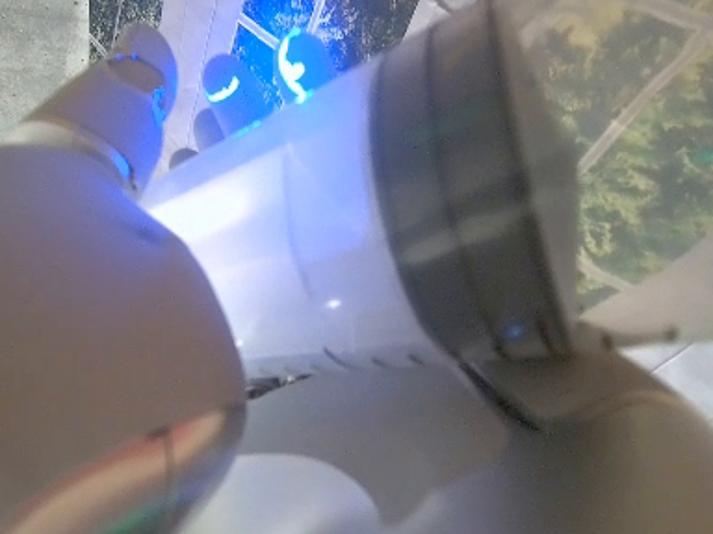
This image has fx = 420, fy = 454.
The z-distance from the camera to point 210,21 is 57.1 cm.
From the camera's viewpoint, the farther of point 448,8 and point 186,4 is point 186,4.
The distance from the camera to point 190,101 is 63.7 cm.
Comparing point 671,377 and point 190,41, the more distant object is point 190,41.
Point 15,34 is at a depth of 66.0 cm.
